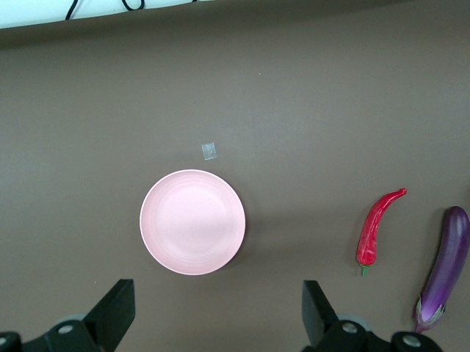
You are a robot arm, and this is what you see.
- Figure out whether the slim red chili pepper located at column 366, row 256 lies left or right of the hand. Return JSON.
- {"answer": "right"}
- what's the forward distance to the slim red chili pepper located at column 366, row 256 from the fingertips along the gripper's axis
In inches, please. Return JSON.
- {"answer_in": 13.3}
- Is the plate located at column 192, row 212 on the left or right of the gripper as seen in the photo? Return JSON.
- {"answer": "left"}
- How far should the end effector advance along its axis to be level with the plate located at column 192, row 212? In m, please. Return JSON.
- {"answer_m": 0.378}
